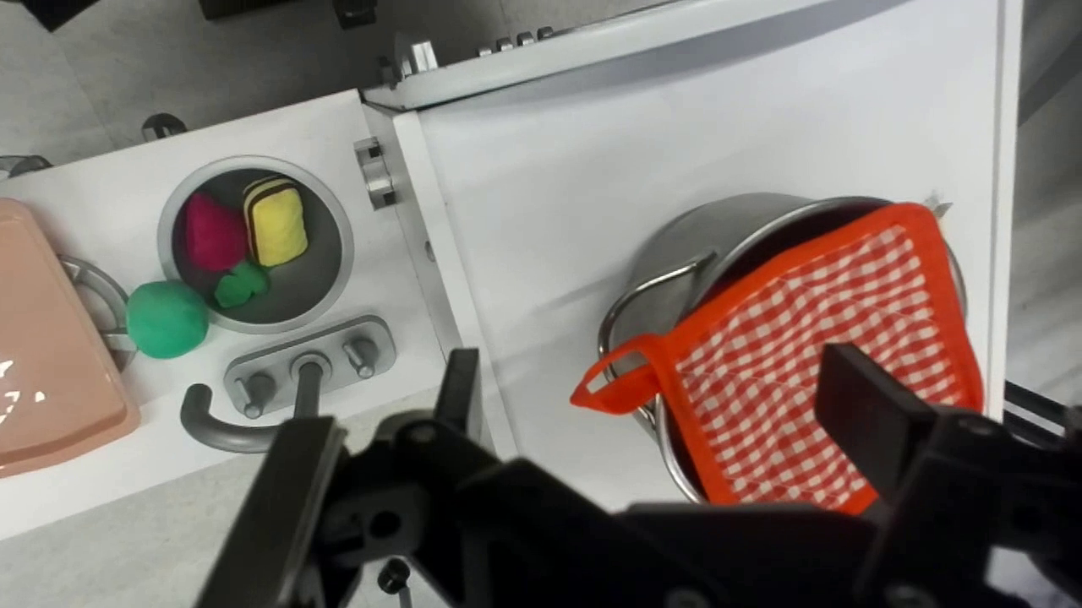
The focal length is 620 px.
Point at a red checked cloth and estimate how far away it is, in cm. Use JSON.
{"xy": [762, 381], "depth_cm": 20.5}
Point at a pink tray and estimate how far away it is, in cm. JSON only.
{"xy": [50, 337], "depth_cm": 51.7}
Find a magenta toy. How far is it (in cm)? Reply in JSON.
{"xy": [212, 237], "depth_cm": 56.0}
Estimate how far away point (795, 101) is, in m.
0.24
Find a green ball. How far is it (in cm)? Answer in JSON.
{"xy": [166, 319], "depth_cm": 51.8}
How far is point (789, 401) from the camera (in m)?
0.21
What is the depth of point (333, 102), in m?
0.55
